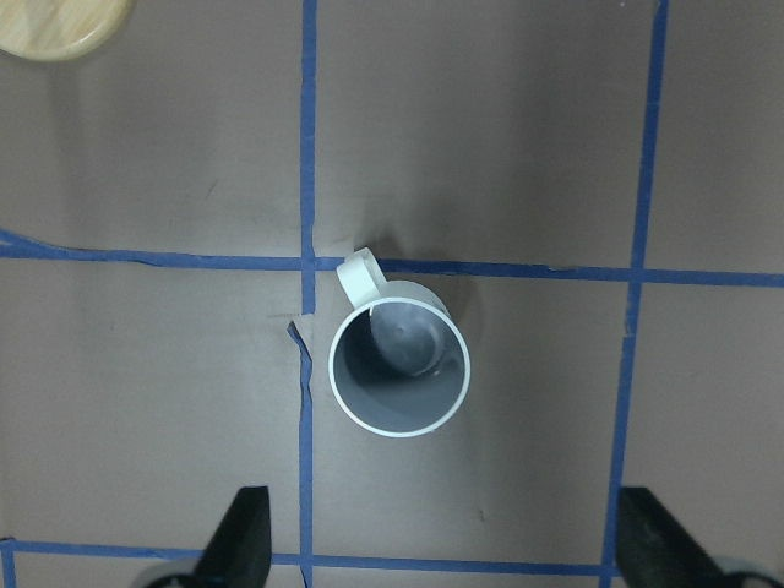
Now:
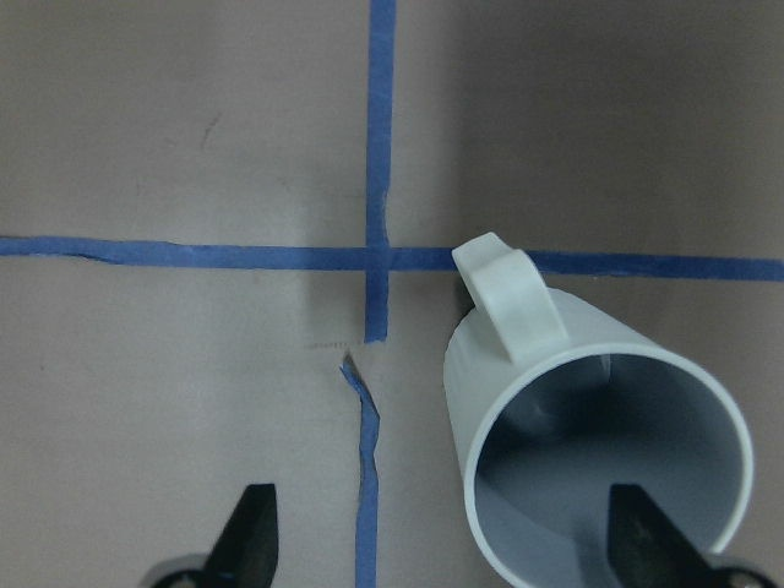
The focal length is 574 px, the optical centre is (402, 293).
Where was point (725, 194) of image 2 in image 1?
[512, 225]
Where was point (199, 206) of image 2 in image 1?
[205, 233]
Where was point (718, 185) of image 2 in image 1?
[507, 220]
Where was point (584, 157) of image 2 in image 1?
[427, 204]
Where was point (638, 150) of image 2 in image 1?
[458, 200]
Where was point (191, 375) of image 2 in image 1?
[199, 333]
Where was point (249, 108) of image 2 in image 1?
[234, 178]
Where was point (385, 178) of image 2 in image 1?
[311, 217]
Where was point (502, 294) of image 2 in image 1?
[351, 277]
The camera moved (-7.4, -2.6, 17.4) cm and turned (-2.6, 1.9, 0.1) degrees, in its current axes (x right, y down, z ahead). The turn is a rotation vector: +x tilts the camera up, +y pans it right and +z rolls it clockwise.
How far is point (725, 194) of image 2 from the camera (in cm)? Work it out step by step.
In image 1: (512, 225)
Lens distortion: small
Corrected for the turn = (512, 225) rotated by (2.6, -1.9, -0.1) degrees = (493, 199)
Parallax in x = 493 - 725 = -232 px
Pixels from centre = 493 - 402 = 91 px
Depth = (focal length * move right - pixels from centre * move ahead) / parallax = (574 * (-7.4) - 91 * 17.4) / (-232) = (-4247.6 - 1583.4) / (-232) = -5831 / (-232) = 25.1 cm
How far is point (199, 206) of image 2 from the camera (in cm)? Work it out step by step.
In image 1: (205, 233)
Lens distortion: small
Corrected for the turn = (205, 233) rotated by (2.6, -1.9, -0.1) degrees = (182, 206)
Parallax in x = 182 - 199 = -17 px
Pixels from centre = 182 - 402 = -220 px
Depth = (focal length * move right - pixels from centre * move ahead) / parallax = (574 * (-7.4) - (-220) * 17.4) / (-17) = (-4247.6 - (-3828)) / (-17) = -419.6 / (-17) = 24.7 cm
